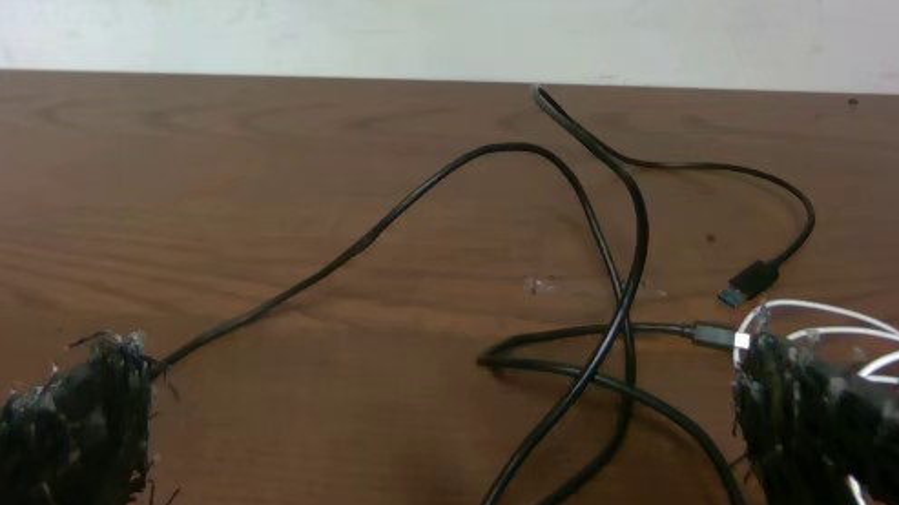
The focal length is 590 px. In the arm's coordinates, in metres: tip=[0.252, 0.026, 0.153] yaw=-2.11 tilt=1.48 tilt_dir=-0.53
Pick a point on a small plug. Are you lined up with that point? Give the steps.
Small plug: pixel (757, 278)
Going straight down, the gripper lands: below the picture
Error right in the picture ~ 0.188 m
Error up in the picture ~ 0.212 m
Picture right, in the arm's axes = (cos(yaw), sin(yaw)) = (cos(-2.11), sin(-2.11)) = (-0.513, -0.858)
Picture up, in the arm's axes = (-sin(yaw), cos(yaw)) = (0.858, -0.513)
Move = error right * picture right + error up * picture up = 0.188 * (-0.513, -0.858) + 0.212 * (0.858, -0.513) = (0.085, -0.270) m
New position = tip + move = (0.252, 0.026) + (0.085, -0.270) = (0.337, -0.244) m
Distance to move = sqrt(0.085**2 + (-0.270)**2) = 0.283 m
Lined up (within 0.02 m)? 0.283 >= 0.02, so no
